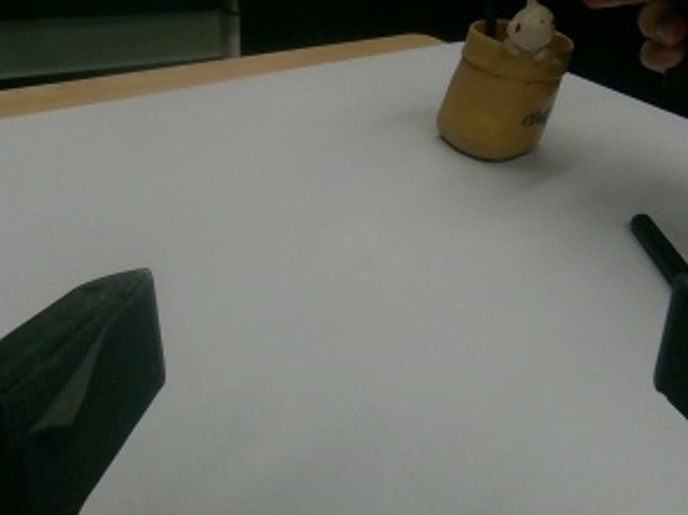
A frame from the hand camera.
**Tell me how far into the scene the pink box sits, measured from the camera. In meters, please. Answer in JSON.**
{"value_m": null}

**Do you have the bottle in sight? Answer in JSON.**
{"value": false}

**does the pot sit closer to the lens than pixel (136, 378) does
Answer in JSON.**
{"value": false}

